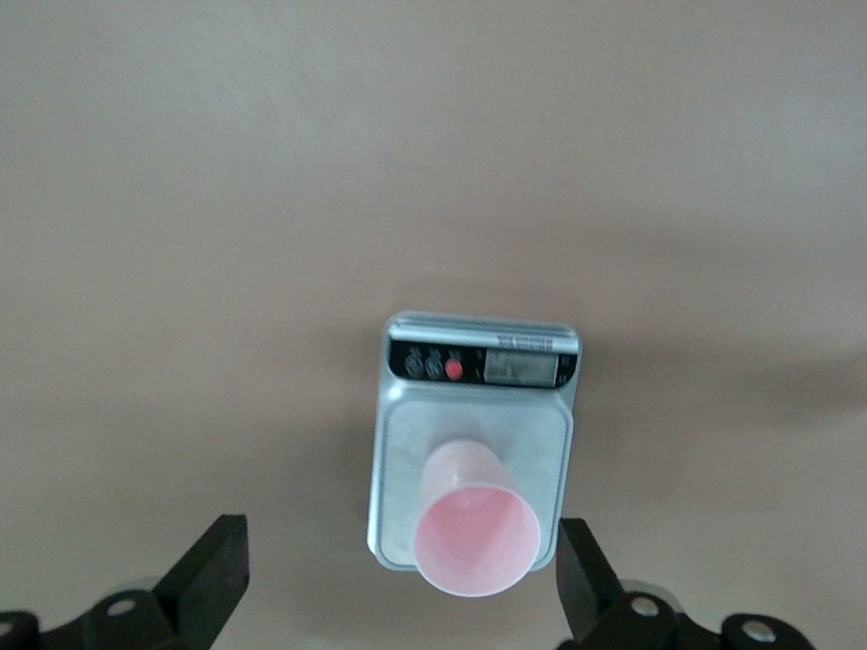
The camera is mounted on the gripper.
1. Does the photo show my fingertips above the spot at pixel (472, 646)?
yes
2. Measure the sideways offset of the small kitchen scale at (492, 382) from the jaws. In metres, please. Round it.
0.05 to the right
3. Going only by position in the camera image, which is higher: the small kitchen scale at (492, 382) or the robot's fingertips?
the small kitchen scale at (492, 382)
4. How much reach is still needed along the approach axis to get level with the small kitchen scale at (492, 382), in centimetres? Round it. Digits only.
23
